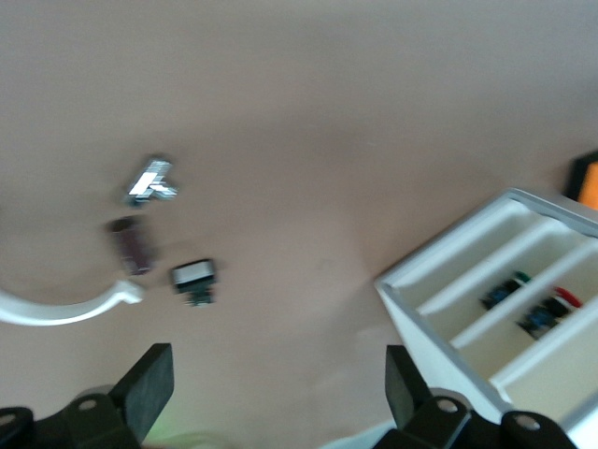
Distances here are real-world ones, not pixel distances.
Measure how far the spot at (581, 50) and the spot at (137, 427) are from each other.
67.8 cm
From the camera's point of view, how much farther is the spot at (367, 361) than the spot at (410, 424)?
59.9 cm
How far does the camera sit from the spot at (217, 98)?
36.8 cm
